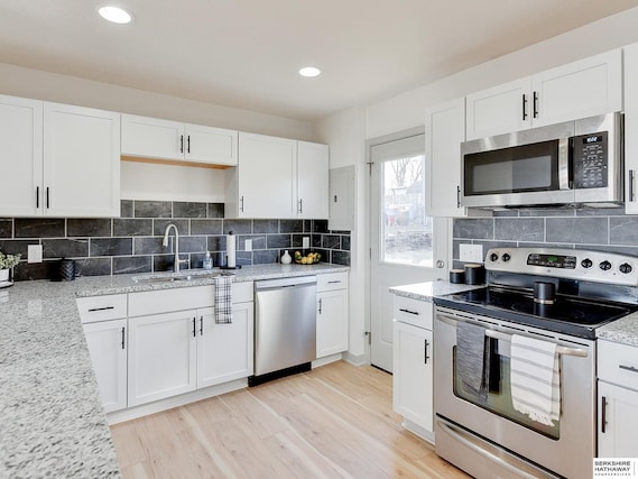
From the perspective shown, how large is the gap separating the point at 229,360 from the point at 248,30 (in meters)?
2.27

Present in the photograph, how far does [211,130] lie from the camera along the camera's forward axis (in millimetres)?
3128

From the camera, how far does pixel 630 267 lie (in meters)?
1.91

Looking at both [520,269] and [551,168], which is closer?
[551,168]

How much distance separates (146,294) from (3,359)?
150 centimetres

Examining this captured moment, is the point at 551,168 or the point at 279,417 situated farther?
the point at 279,417

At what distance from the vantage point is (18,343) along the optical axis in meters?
1.26

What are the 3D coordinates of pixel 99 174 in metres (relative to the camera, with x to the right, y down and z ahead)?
(-1.54, -0.46, 2.67)

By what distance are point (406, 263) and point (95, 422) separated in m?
2.75

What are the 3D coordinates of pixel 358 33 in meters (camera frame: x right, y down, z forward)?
(0.22, -1.17, 2.17)

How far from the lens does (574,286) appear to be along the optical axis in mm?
2150

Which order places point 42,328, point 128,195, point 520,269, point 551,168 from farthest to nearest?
point 128,195 → point 520,269 → point 551,168 → point 42,328

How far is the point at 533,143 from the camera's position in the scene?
201cm

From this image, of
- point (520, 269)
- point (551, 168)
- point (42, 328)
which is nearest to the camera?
point (42, 328)

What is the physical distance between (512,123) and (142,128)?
249 cm

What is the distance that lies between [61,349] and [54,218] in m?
1.98

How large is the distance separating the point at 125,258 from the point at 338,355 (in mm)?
2086

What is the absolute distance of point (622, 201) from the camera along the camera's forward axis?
5.81 feet

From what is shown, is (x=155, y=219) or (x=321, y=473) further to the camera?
(x=155, y=219)

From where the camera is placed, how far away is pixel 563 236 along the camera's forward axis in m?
2.21

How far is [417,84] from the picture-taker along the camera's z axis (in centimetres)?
299

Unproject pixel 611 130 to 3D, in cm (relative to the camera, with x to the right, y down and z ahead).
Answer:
(133, -49, 175)

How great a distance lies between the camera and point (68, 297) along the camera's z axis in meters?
2.10
